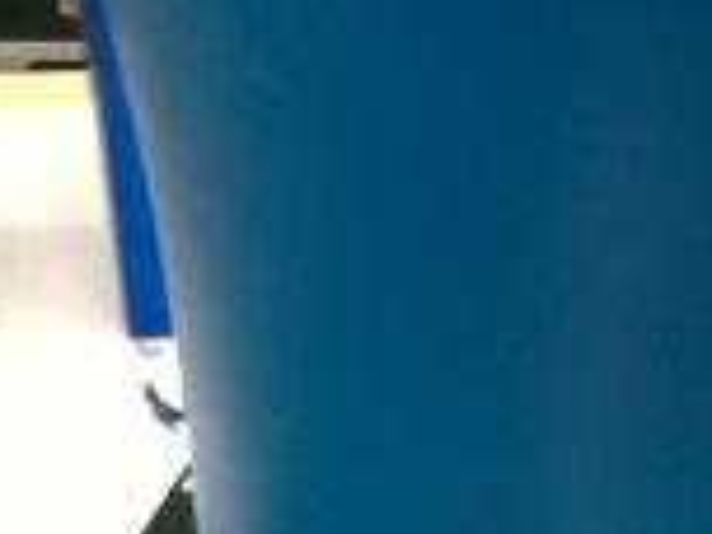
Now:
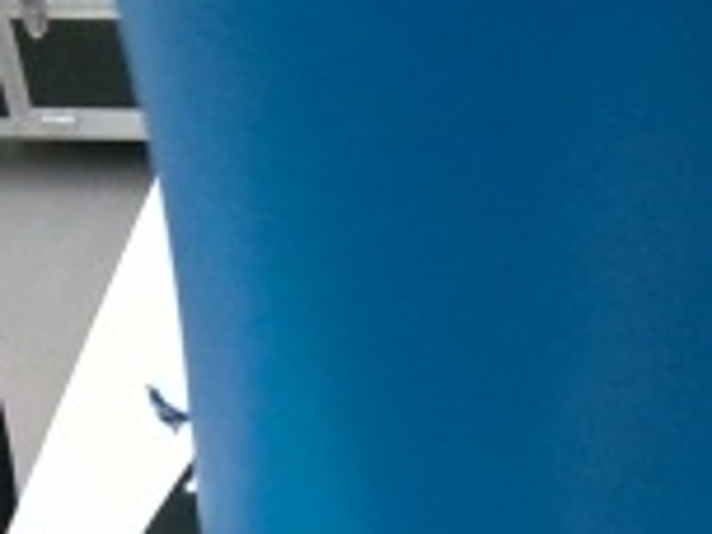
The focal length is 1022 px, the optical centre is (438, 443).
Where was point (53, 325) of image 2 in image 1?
out of view
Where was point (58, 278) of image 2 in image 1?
out of view
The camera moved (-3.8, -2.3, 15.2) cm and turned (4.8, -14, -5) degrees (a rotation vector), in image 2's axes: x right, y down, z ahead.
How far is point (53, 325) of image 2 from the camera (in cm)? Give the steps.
Match in image 1: out of view, so can't triangulate
Estimated depth ≈ 153.0 cm
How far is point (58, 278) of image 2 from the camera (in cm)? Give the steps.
Match in image 1: out of view, so can't triangulate
Estimated depth ≈ 163.3 cm
